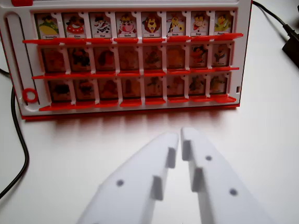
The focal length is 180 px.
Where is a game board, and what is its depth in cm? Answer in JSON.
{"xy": [236, 56], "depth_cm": 24.7}
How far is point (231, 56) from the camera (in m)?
0.248
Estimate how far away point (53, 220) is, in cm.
19.3
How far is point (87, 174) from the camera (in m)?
0.219
